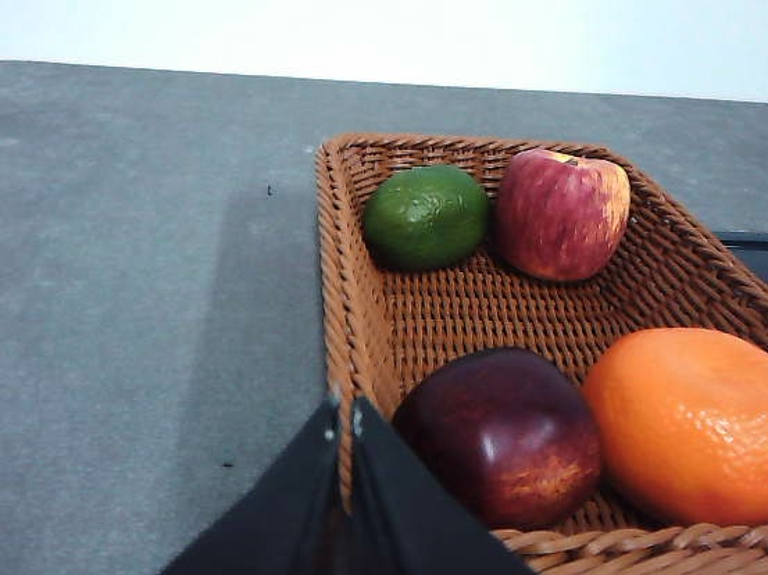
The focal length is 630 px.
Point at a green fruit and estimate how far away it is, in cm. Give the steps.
Pixel: (427, 218)
Edge pixels: (364, 227), (489, 208)
Span in pixels = √((489 − 364)² + (227 − 208)²) = 126 px
True span ≈ 7.2 cm
Depth = focal length × true span / span in pixels = 630 × 7.2 / 126 = 36.0 cm
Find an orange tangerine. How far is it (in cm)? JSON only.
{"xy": [683, 422], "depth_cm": 20.6}
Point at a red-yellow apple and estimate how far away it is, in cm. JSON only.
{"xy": [563, 211], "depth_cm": 32.8}
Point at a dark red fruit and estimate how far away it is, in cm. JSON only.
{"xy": [507, 435], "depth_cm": 19.2}
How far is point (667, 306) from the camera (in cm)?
31.8
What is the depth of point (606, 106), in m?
0.70
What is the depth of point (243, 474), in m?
0.25
